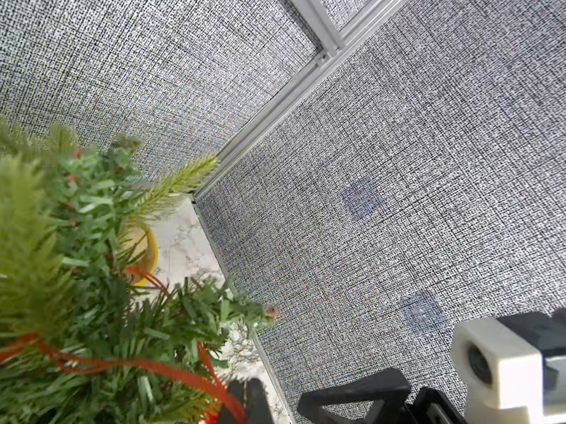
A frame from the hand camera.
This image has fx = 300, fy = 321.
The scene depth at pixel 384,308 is 632 mm.
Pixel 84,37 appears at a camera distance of 355 mm.
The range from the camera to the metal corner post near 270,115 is 705 mm.
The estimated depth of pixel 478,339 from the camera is 153 mm.
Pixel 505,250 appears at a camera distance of 557 mm.
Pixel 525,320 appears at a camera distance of 149 mm.
